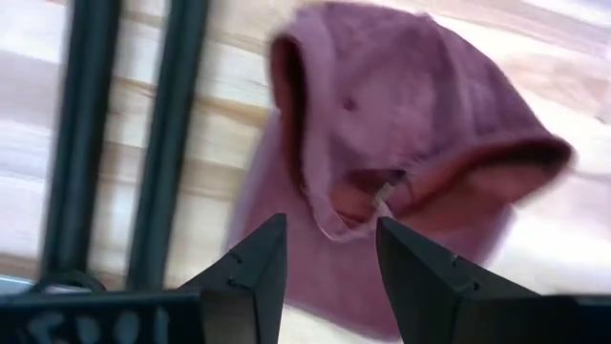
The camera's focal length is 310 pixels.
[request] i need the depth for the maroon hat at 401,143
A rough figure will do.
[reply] approx. 24 centimetres
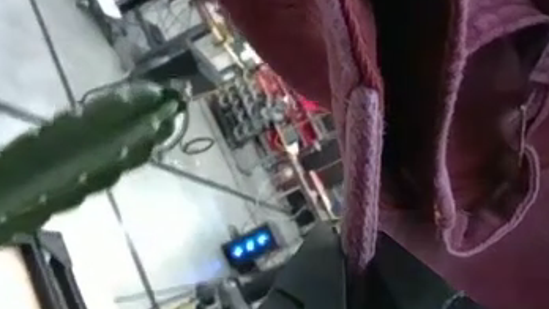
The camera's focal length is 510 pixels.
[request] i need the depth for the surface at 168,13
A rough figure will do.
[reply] approx. 438 centimetres
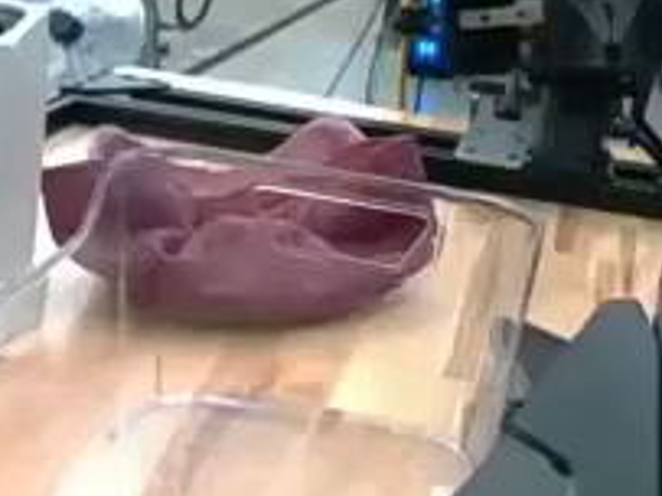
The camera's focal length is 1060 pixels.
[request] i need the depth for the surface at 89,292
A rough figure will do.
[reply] approx. 56 centimetres
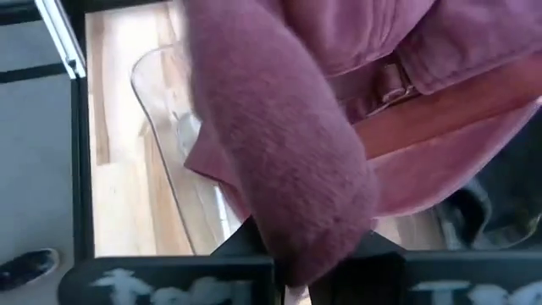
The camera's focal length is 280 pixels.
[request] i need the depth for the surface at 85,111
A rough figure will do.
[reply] approx. 35 centimetres
